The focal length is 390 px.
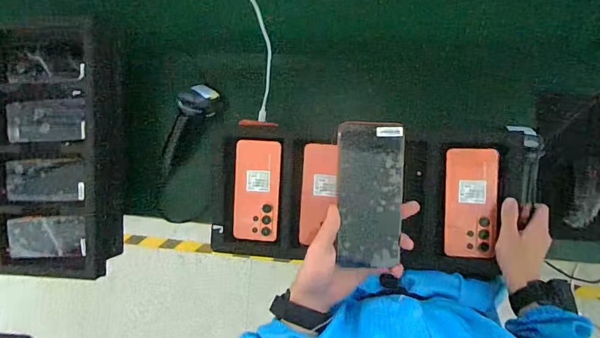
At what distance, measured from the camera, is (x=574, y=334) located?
450mm

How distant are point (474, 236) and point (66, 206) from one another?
2.380 feet

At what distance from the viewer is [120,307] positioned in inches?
62.64

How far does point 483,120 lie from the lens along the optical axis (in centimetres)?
60.9

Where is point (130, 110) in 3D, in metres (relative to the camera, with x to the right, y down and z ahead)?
(-0.319, -0.111, 0.735)

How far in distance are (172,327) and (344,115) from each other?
131.4 cm

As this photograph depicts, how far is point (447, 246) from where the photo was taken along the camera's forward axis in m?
0.61

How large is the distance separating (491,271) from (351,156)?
0.31 metres

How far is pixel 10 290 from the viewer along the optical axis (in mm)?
1706

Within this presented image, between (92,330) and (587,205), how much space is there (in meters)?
1.74

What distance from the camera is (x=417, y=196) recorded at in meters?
0.62

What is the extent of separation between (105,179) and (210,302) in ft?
3.21

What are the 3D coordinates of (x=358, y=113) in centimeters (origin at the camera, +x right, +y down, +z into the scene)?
(9.6, -9.1, 63.6)

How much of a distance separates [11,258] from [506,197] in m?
0.88

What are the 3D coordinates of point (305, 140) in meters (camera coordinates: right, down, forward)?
(0.009, -0.047, 0.643)

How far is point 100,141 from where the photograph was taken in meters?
0.72

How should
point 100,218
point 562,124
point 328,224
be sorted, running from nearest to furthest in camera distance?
1. point 328,224
2. point 562,124
3. point 100,218

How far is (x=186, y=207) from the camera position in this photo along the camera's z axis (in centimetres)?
82.6

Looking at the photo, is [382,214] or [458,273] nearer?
[382,214]

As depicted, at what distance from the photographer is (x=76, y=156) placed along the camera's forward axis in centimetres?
73.4

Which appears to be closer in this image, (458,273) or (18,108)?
(458,273)

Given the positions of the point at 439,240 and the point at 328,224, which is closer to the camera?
the point at 328,224

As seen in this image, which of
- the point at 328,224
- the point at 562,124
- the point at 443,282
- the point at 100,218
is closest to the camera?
the point at 328,224
